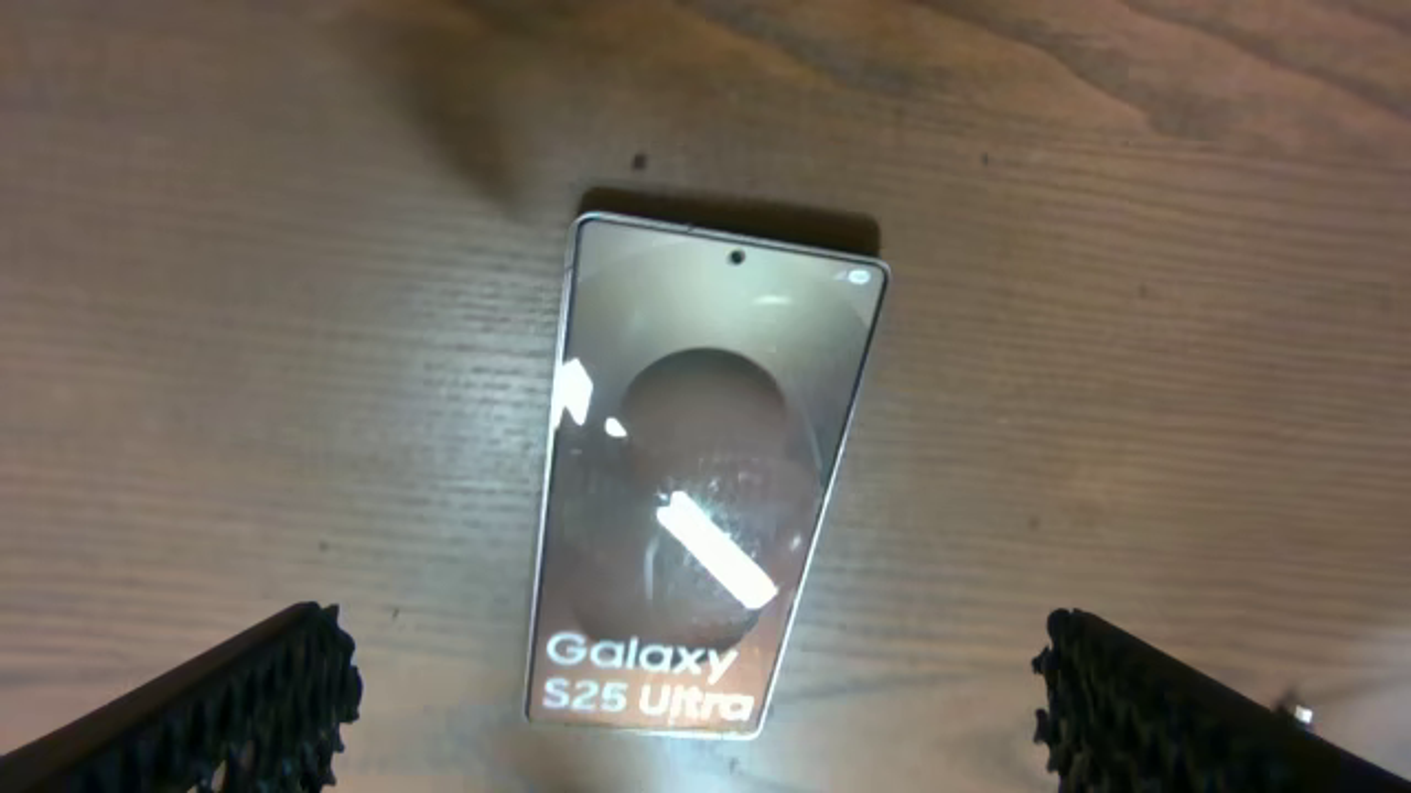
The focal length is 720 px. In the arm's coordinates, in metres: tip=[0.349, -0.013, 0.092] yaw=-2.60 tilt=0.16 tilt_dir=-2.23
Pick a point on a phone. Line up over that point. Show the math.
Phone: at (717, 322)
Where the gripper would land: (652, 388)
Gap right in the picture ≈ 0.016 m
Gap up in the picture ≈ 0.017 m
Picture right, in the arm's axes = (cos(yaw), sin(yaw)) = (cos(-2.60), sin(-2.60)) = (-0.857, -0.516)
Picture up, in the arm's axes = (-sin(yaw), cos(yaw)) = (0.516, -0.857)
Move = gap right × picture right + gap up × picture up = 0.016 × (-0.857, -0.516) + 0.017 × (0.516, -0.857) = (-0.005, -0.023) m
Goal = tip + move = (0.349, -0.013) + (-0.005, -0.023) = (0.344, -0.036) m
Length of the move = √((-0.005)² + (-0.023)²) = 0.024 m
Lined up to begin with (within 0.02 m)? 0.024 ≥ 0.02, so no
